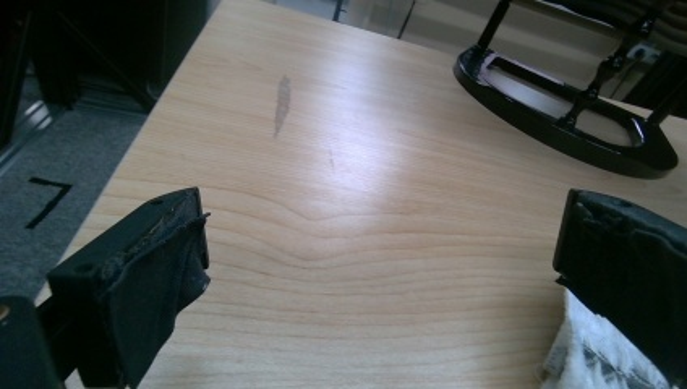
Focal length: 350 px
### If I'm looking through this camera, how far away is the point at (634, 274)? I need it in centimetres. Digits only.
6.6

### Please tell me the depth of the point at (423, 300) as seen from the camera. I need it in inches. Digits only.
6.1

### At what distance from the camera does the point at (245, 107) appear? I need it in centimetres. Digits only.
23.2

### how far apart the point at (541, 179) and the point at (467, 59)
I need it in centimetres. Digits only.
22.3

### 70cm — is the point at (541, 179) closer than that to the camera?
yes

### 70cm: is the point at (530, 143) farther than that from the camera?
no

